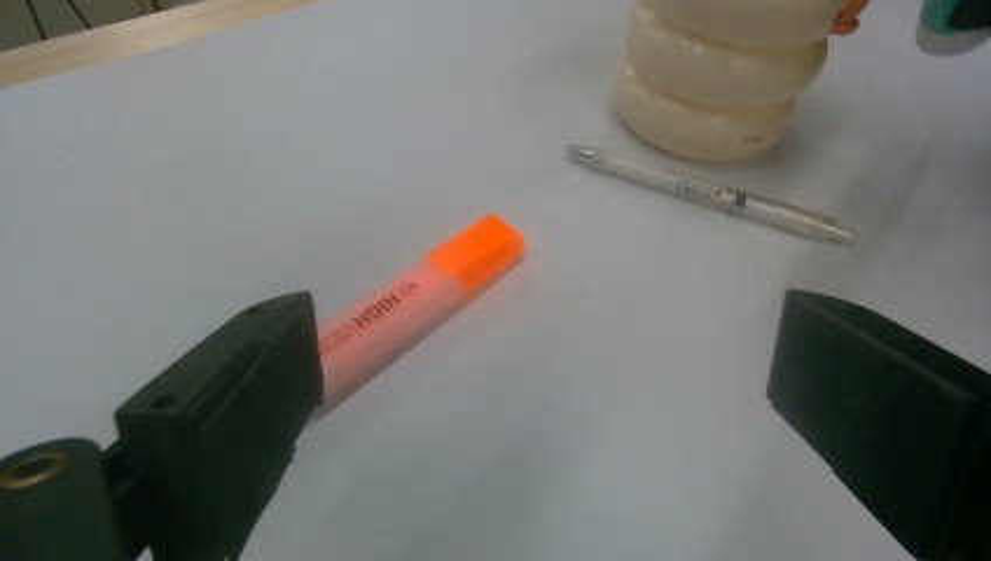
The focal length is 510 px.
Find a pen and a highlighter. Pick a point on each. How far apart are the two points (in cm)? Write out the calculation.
Pen: pixel (711, 195), depth ≈ 25.7 cm
Highlighter: pixel (421, 300), depth ≈ 20.2 cm
Gap across the image ≈ 14.8 cm
Depth gap = 25.7 - 20.2 = 5.5 cm
Straight-line distance = √(gap across the image² + depth gap²) = √(14.8² + 5.5²) = 15.8 cm
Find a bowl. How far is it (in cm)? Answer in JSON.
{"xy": [711, 80], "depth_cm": 24.4}
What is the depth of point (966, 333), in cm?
22.1
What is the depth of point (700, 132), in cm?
26.4
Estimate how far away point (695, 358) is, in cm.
20.6
